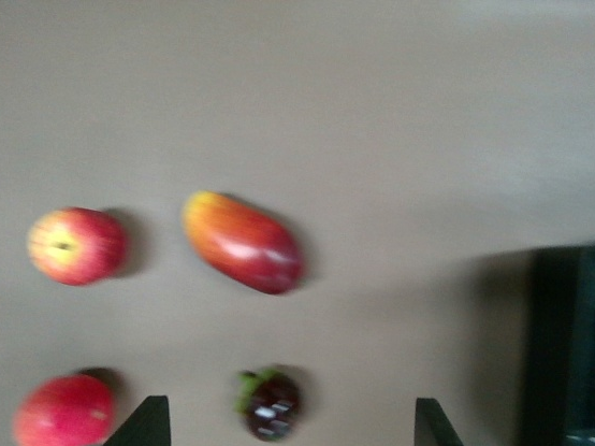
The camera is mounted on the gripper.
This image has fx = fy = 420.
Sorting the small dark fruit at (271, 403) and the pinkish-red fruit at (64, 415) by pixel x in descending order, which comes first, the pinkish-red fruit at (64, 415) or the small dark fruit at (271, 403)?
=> the small dark fruit
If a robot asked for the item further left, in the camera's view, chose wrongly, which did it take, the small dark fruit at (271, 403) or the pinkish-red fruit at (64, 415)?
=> the small dark fruit
